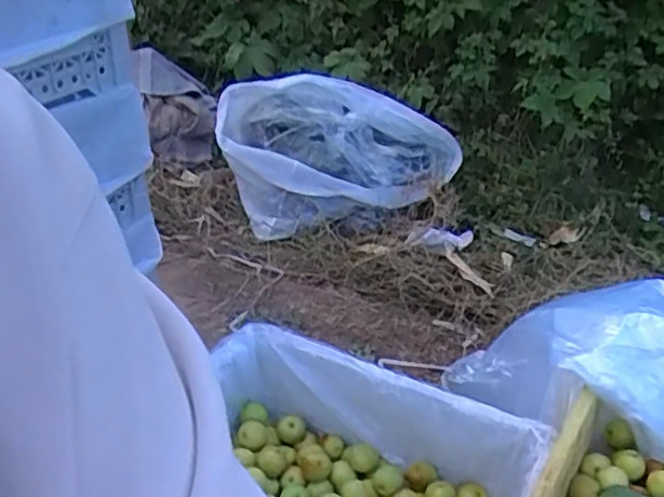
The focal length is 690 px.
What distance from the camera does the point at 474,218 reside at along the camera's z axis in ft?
5.444

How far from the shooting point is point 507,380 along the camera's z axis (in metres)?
0.976

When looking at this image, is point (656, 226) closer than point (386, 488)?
No

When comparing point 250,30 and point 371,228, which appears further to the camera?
point 250,30

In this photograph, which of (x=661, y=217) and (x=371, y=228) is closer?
(x=371, y=228)

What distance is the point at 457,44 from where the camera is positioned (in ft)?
5.671

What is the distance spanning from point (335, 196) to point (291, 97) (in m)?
0.253

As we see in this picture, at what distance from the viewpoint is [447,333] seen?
127.3 centimetres

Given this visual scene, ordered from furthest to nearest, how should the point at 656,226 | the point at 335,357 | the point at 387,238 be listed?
the point at 656,226
the point at 387,238
the point at 335,357

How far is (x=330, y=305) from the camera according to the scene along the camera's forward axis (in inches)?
54.27

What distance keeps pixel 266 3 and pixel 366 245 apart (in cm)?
85.1

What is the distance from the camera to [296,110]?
1482mm

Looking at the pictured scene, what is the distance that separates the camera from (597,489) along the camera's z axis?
0.755 m

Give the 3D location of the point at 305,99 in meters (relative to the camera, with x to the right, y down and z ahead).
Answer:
(-0.060, -0.340, 1.567)

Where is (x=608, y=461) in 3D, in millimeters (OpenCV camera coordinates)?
(315, 243, 782)

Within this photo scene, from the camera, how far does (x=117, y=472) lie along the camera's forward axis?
21.9 centimetres

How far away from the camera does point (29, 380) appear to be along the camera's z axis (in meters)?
0.186

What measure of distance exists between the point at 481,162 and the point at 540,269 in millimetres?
468

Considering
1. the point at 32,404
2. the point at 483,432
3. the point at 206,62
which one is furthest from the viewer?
the point at 206,62

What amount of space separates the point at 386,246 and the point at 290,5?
838 mm

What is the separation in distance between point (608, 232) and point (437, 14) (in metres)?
0.683

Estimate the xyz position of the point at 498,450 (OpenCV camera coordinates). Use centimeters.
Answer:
(18.8, 22.8, 77.6)

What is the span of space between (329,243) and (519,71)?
671mm
